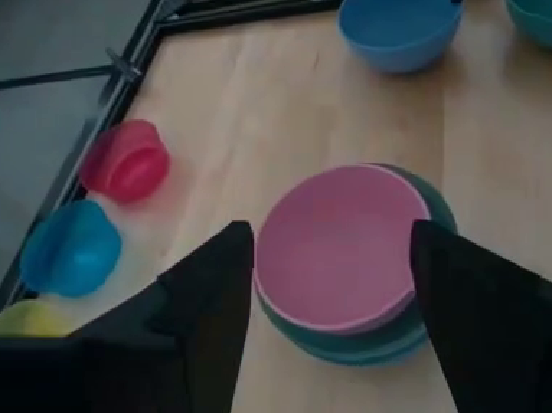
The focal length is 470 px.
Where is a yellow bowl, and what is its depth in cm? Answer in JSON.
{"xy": [28, 318], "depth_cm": 51.3}
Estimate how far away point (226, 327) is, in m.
0.079
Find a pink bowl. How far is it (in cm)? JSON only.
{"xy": [124, 166], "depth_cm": 64.1}
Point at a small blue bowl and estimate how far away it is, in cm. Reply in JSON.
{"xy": [69, 253], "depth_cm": 58.3}
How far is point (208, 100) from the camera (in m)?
0.688
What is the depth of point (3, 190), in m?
1.969
